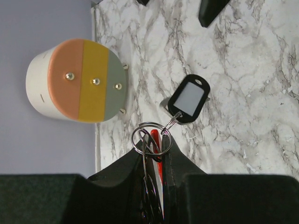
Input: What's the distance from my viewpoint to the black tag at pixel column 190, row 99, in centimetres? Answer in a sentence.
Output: The distance between the lens and the black tag at pixel column 190, row 99 is 14.2 centimetres.
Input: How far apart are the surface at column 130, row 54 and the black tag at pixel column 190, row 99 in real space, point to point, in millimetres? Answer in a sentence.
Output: From the surface at column 130, row 54 to the black tag at pixel column 190, row 99 it is 586 millimetres.
